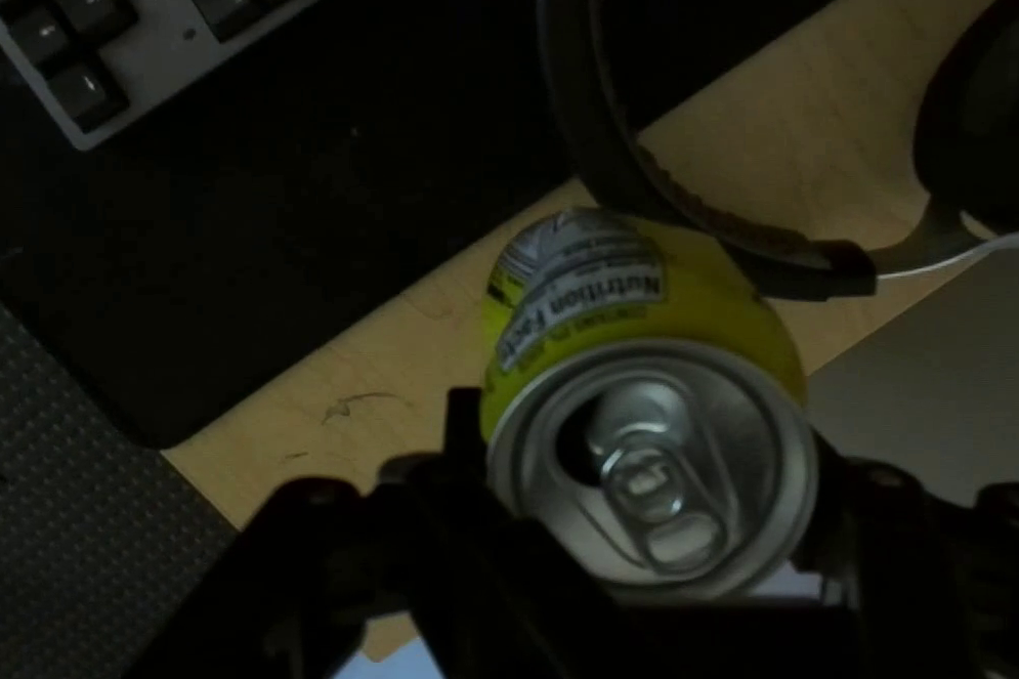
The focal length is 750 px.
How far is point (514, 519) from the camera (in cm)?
10.4
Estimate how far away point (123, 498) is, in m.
1.170
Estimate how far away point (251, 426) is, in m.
0.315
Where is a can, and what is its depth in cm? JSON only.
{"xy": [651, 452], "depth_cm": 13.7}
